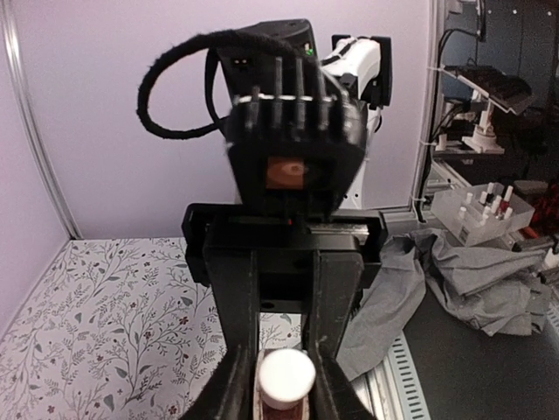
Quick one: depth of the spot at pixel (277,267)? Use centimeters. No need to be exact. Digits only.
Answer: 13
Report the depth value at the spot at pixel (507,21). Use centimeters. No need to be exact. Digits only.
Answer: 230
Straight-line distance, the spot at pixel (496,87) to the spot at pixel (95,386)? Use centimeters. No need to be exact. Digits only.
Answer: 97
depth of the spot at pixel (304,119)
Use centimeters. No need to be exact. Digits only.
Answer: 6
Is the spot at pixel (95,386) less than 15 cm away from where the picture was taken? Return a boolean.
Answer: False
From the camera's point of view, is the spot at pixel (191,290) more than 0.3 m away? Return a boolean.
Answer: True
